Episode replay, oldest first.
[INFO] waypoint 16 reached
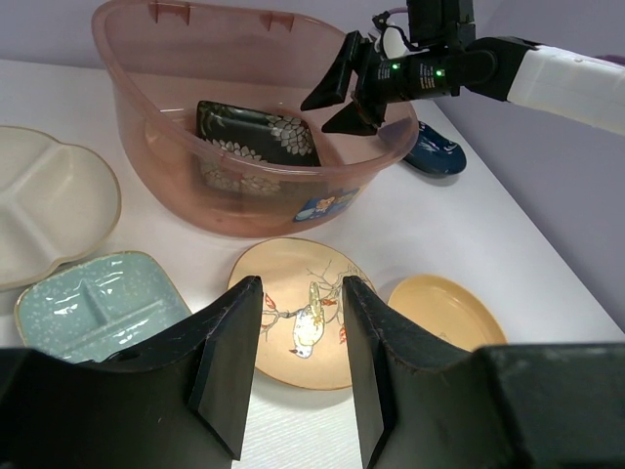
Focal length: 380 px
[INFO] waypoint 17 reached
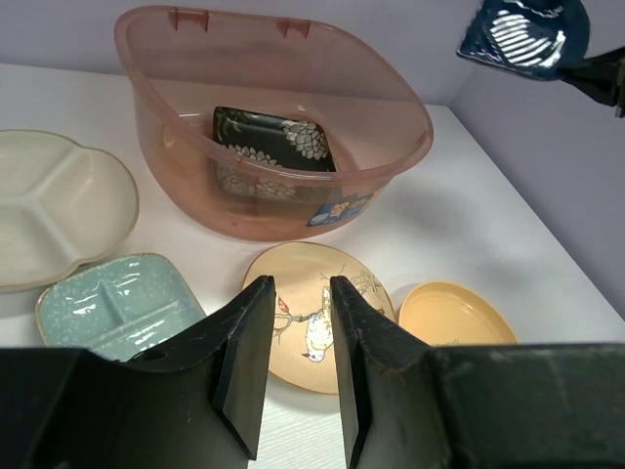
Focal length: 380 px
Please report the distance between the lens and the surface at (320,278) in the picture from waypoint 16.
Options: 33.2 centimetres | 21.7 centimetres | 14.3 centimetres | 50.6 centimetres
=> 50.6 centimetres
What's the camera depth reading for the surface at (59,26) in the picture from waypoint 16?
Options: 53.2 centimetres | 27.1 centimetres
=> 53.2 centimetres
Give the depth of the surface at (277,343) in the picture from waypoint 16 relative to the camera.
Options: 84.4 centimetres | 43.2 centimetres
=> 43.2 centimetres
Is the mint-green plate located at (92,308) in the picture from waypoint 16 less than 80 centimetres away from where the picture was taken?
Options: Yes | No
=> Yes
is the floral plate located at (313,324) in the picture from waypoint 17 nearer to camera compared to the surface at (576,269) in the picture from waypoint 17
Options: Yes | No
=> Yes
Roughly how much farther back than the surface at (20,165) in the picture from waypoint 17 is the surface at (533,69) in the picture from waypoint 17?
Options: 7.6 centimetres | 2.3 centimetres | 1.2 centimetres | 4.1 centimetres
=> 7.6 centimetres
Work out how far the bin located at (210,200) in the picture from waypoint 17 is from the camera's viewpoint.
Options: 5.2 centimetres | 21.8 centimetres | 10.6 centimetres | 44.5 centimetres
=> 44.5 centimetres
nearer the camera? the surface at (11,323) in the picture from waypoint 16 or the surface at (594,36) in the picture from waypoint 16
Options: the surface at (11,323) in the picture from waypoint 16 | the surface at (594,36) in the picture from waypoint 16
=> the surface at (11,323) in the picture from waypoint 16
